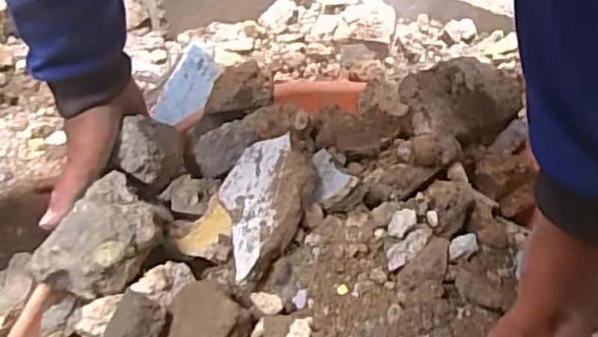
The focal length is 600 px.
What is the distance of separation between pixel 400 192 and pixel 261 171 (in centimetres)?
10.3

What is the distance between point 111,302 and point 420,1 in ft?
2.56

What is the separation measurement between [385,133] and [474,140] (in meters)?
0.08

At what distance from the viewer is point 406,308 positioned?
37.7 centimetres

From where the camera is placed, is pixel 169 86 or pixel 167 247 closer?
pixel 167 247

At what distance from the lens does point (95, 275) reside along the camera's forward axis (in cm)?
44.0

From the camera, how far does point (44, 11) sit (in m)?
0.42

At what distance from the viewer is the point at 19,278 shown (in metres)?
0.56

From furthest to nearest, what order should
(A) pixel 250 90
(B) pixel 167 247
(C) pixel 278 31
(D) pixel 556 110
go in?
1. (C) pixel 278 31
2. (A) pixel 250 90
3. (B) pixel 167 247
4. (D) pixel 556 110

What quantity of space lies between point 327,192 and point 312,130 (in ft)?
0.40

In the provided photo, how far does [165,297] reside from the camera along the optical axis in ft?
1.48

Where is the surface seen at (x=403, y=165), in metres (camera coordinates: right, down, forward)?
(0.079, -0.003, 0.449)

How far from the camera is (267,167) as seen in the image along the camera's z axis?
1.449 feet

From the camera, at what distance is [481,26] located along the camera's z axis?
37.57 inches

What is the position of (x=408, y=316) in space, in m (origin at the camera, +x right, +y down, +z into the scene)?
(0.068, 0.091, 0.373)

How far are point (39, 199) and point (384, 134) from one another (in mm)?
373

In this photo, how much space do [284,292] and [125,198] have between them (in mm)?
159

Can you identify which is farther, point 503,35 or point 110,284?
point 503,35

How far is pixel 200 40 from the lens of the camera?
871mm

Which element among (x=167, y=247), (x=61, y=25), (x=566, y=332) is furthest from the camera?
(x=167, y=247)

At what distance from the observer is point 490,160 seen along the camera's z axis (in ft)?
1.56

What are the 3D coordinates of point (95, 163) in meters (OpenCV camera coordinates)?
(-0.164, -0.005, 0.504)
